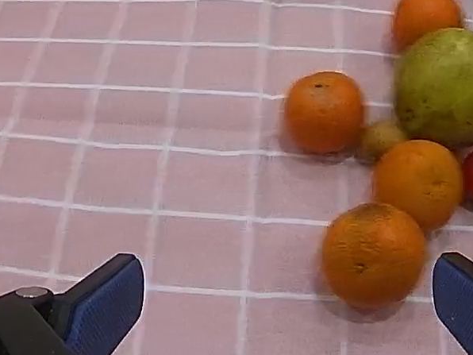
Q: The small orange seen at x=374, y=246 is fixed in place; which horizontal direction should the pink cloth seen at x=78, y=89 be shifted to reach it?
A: right
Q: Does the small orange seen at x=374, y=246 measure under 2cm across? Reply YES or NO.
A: NO
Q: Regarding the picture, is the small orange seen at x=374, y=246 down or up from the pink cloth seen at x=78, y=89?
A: down
